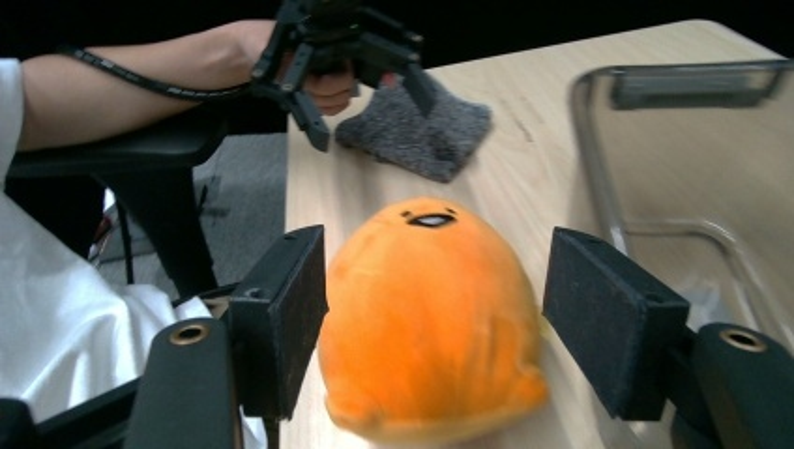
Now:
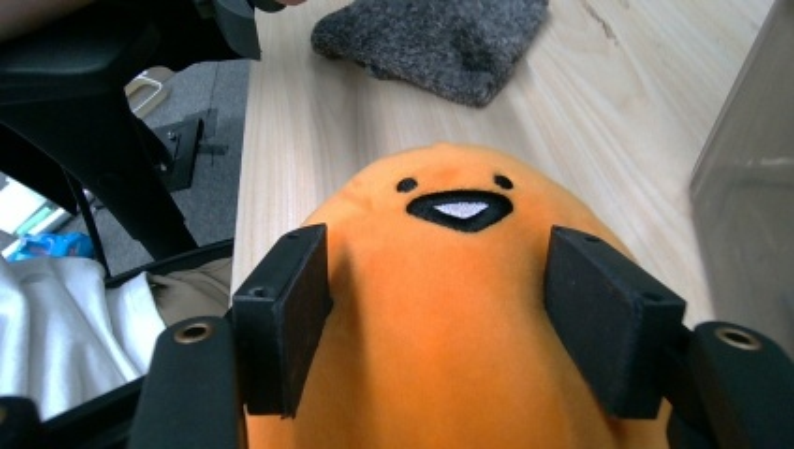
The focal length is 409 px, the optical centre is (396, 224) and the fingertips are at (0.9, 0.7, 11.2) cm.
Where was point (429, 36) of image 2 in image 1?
[414, 138]
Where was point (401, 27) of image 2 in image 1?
[395, 131]
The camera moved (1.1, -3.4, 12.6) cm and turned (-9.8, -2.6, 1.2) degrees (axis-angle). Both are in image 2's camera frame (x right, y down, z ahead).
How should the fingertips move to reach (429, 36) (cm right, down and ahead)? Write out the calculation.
Same point in image 1: (414, 138)
Lens distortion: small, but there's too little parallax to triangulate reliably
Estimated depth ≈ 25.9 cm
Right of the camera = (x − centre x) × depth / focal length = (429 − 396) × 25.9 / 409 = 2.1 cm
Down from the camera = (y − centre y) × depth / focal length = (36 − 224) × 25.9 / 409 = -11.9 cm
From the fingertips = (right, down, depth) − fingertips = (2.1, -11.9, 25.9) − (0.9, 0.7, 11.2) = (1.2, -12.6, 14.7) cm
Is that point where the fingertips would close? no
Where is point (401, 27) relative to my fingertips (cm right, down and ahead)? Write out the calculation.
Same point in image 1: (395, 131)
Lens distortion: small, but there's too little parallax to triangulate reliably
Estimated depth ≈ 26.5 cm
Right of the camera = (x − centre x) × depth / focal length = (401 − 396) × 26.5 / 409 = 0.3 cm
Down from the camera = (y − centre y) × depth / focal length = (27 − 224) × 26.5 / 409 = -12.8 cm
From the fingertips = (right, down, depth) − fingertips = (0.3, -12.8, 26.5) − (0.9, 0.7, 11.2) = (-0.6, -13.5, 15.3) cm
Is that point where the fingertips would close? no
